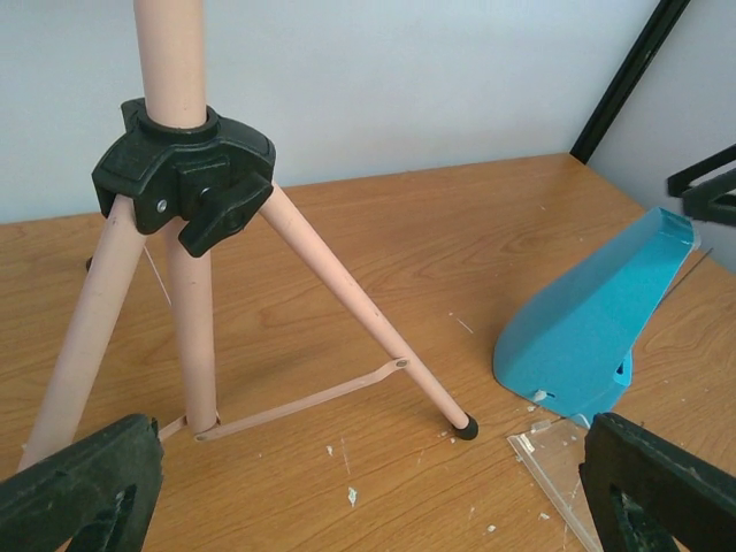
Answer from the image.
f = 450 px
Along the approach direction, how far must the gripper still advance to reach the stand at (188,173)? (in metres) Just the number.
0.077
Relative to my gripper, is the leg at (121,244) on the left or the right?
left
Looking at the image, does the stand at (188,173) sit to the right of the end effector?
No.
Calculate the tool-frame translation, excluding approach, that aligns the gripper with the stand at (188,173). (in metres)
left: 0.061 and up: 0.041
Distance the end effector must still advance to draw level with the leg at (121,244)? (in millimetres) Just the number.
68
